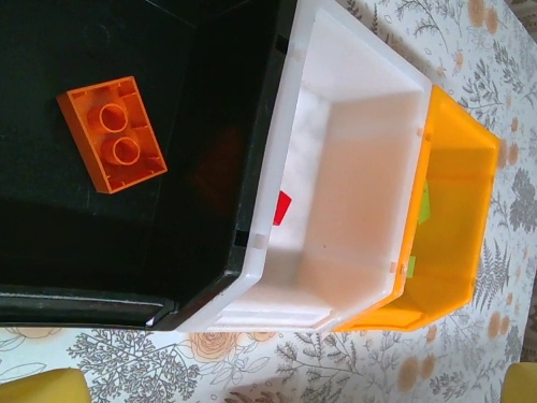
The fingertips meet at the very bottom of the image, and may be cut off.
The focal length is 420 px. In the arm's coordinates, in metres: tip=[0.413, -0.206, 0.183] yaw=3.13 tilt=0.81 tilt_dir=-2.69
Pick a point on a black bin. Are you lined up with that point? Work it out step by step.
Black bin: at (4, 38)
Spot straight below the gripper: (106, 289)
Gap right in the image ~ -0.022 m
Gap up in the image ~ 0.110 m
Image right, in the arm's axes = (cos(yaw), sin(yaw)) = (cos(3.13), sin(3.13)) = (-1.000, 0.012)
Image up, in the arm's axes = (-sin(yaw), cos(yaw)) = (-0.012, -1.000)
Move = gap right * image right + gap up * image up = -0.022 * (-1.000, 0.012) + 0.110 * (-0.012, -1.000) = (0.021, -0.110) m
New position = tip + move = (0.413, -0.206) + (0.021, -0.110) = (0.434, -0.316) m
Distance to move = sqrt(0.021**2 + (-0.110)**2) = 0.112 m
Lined up (within 0.02 m)? 0.112 >= 0.02, so no
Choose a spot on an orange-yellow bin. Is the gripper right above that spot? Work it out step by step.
Orange-yellow bin: at (455, 167)
Spot straight below the gripper: (106, 289)
Gap right in the image ~ 0.294 m
Gap up in the image ~ 0.055 m
Image right, in the arm's axes = (cos(yaw), sin(yaw)) = (cos(3.13), sin(3.13)) = (-1.000, 0.012)
Image up, in the arm's axes = (-sin(yaw), cos(yaw)) = (-0.012, -1.000)
Move = gap right * image right + gap up * image up = 0.294 * (-1.000, 0.012) + 0.055 * (-0.012, -1.000) = (-0.295, -0.051) m
New position = tip + move = (0.413, -0.206) + (-0.295, -0.051) = (0.118, -0.257) m
Distance to move = sqrt((-0.295)**2 + (-0.051)**2) = 0.299 m
Lined up (within 0.02 m)? 0.299 >= 0.02, so no
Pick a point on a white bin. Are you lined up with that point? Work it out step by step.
White bin: at (353, 134)
Spot straight below the gripper: (106, 289)
Gap right in the image ~ 0.180 m
Gap up in the image ~ 0.078 m
Image right, in the arm's axes = (cos(yaw), sin(yaw)) = (cos(3.13), sin(3.13)) = (-1.000, 0.012)
Image up, in the arm's axes = (-sin(yaw), cos(yaw)) = (-0.012, -1.000)
Move = gap right * image right + gap up * image up = 0.180 * (-1.000, 0.012) + 0.078 * (-0.012, -1.000) = (-0.181, -0.076) m
New position = tip + move = (0.413, -0.206) + (-0.181, -0.076) = (0.232, -0.282) m
Distance to move = sqrt((-0.181)**2 + (-0.076)**2) = 0.196 m
Lined up (within 0.02 m)? 0.196 >= 0.02, so no
